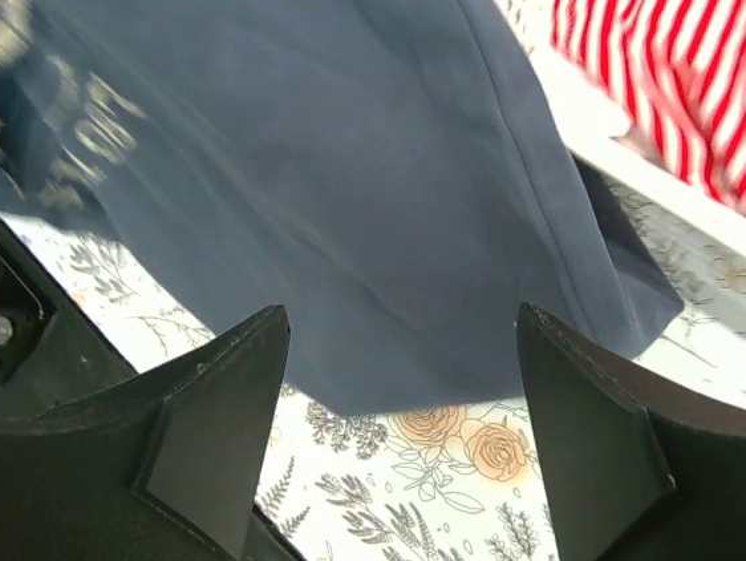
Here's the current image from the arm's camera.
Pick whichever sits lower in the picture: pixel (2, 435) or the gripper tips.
In the picture, pixel (2, 435) appears lower than the gripper tips.

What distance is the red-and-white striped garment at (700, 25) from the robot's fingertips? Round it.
Looks like 7 in.

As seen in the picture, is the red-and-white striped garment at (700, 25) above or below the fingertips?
The red-and-white striped garment at (700, 25) appears above the fingertips in the picture.

